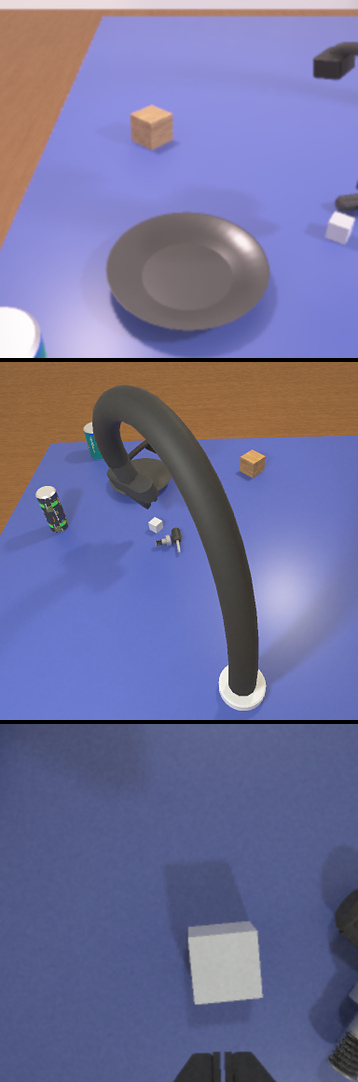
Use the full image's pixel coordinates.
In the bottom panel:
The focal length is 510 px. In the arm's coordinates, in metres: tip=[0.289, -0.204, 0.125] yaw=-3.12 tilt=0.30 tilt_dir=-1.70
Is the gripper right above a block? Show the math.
Block: at (224, 962)
Spot straight below the gripper: (210, 985)
Error right in the picture: about 0.005 m
Error up in the picture: about 0.016 m
Picture right, in the arm's axes = (cos(yaw), sin(yaw)) = (cos(-3.12), sin(-3.12)) = (-1.000, -0.022)
Picture up, in the arm's axes = (-sin(yaw), cos(yaw)) = (0.022, -1.000)
Move = error right * picture right + error up * picture up = 0.005 * (-1.000, -0.022) + 0.016 * (0.022, -1.000) = (-0.005, -0.016) m
Goal = tip + move = (0.289, -0.204) + (-0.005, -0.016) = (0.284, -0.220) m
Distance to move = sqrt((-0.005)^2 + (-0.016)^2) = 0.017 m
Lined up (within 0.02 m)? 0.017 < 0.02, so yes
